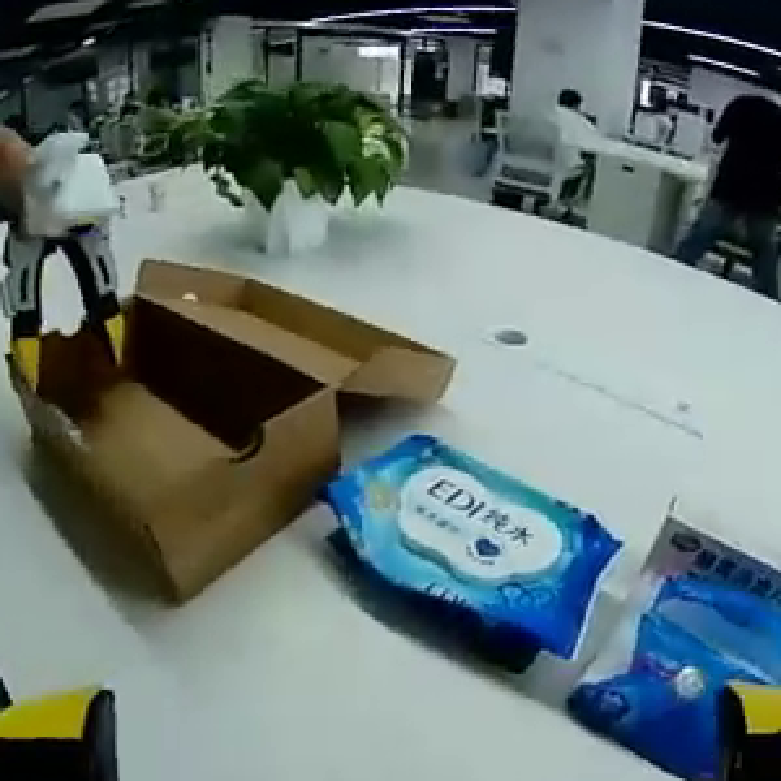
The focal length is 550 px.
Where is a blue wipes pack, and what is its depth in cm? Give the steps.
Location: (443, 524)
Edge pixels: (342, 475), (591, 600)
Size in pixels = √((591 − 342)² + (600 − 475)²) = 279 px
Actual size ≈ 17.4 cm
Distance = focal length × actual size / size in pixels = 550 × 17.4 / 279 = 34.3 cm
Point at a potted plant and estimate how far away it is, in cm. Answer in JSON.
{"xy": [282, 152], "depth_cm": 70.0}
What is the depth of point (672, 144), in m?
4.278
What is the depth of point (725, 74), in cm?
426.5
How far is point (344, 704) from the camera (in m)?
0.279
